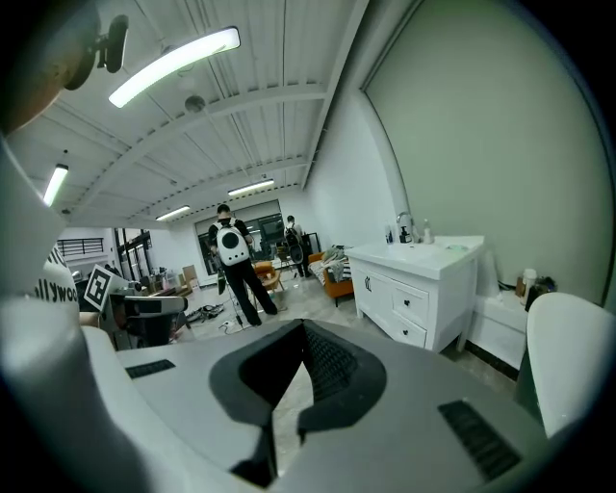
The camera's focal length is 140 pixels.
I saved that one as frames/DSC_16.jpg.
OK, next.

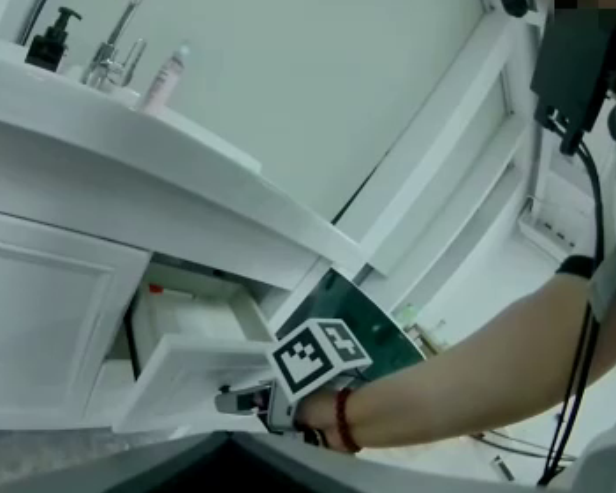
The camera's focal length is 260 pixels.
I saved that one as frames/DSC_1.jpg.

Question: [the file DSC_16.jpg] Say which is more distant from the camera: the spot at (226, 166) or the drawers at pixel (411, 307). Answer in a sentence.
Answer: For the spot at (226, 166) versus the drawers at pixel (411, 307), the deeper object is the spot at (226, 166).

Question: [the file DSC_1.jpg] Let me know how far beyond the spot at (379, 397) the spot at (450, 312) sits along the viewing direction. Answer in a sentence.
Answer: The difference in camera distance, the spot at (450, 312) minus the spot at (379, 397), is 2.70 meters.

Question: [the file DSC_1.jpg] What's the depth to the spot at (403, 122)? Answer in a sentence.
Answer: Seen from the camera, the spot at (403, 122) lies at a depth of 1.50 meters.

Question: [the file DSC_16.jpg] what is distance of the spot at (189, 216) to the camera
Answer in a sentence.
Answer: Relative to the camera, the spot at (189, 216) sits at a depth of 4.60 meters.

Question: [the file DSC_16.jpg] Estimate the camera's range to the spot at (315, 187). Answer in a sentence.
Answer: The spot at (315, 187) has a depth from the camera of 3.88 meters.

